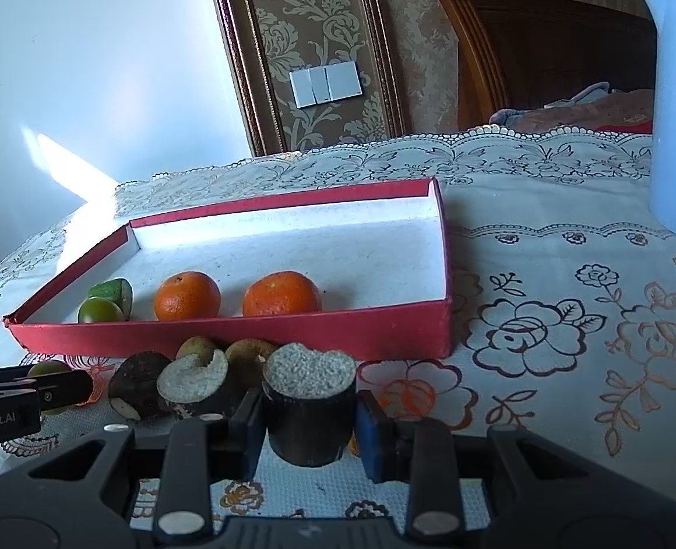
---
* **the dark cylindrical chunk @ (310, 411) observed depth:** 122 millimetres
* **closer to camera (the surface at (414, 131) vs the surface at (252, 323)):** the surface at (252, 323)
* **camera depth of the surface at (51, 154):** 803 millimetres
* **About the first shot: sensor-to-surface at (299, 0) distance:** 861 millimetres
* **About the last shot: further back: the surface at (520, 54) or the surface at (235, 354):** the surface at (520, 54)
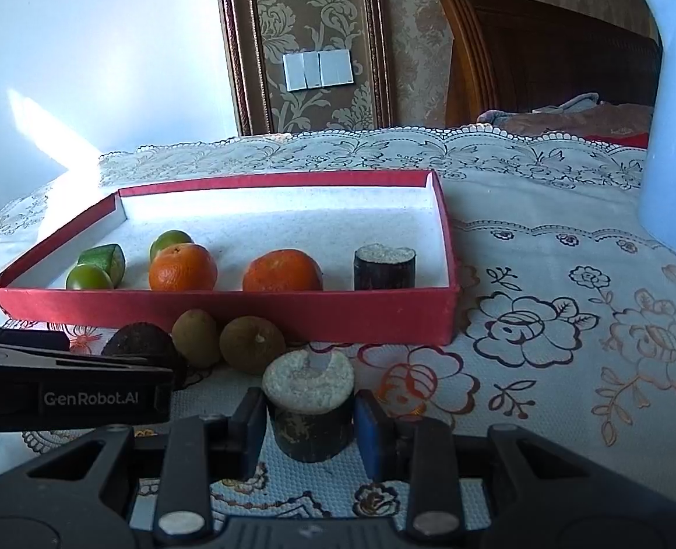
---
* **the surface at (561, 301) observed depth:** 233 millimetres
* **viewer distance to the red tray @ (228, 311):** 213 millimetres
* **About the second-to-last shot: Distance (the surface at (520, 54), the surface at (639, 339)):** 1218 millimetres
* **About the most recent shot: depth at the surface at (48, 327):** 252 millimetres
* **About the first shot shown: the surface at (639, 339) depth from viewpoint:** 184 millimetres
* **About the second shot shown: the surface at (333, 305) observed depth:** 205 millimetres
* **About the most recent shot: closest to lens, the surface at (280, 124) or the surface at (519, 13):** the surface at (280, 124)
